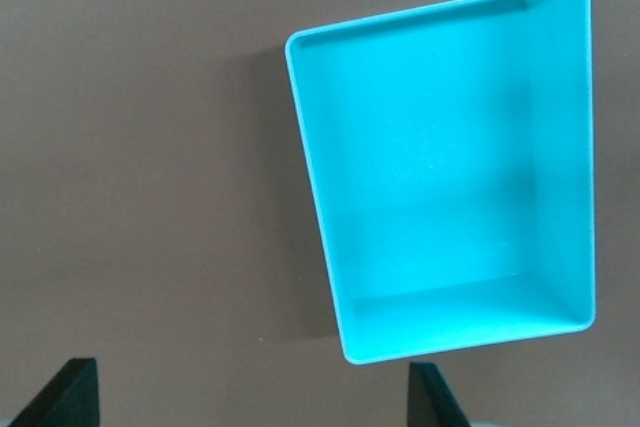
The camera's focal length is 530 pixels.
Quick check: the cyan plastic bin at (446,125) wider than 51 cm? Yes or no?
no

